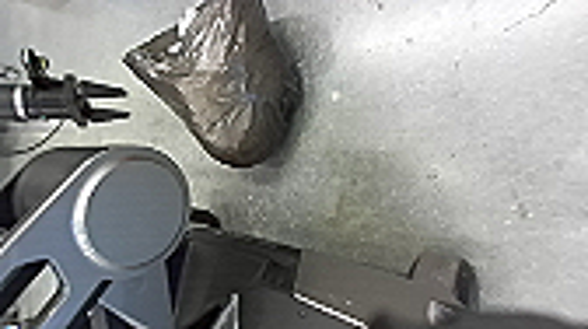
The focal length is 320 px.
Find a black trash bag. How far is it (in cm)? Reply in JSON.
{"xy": [215, 64], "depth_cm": 54.2}
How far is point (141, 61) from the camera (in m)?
0.616
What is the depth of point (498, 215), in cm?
45.6
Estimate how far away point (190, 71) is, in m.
0.551
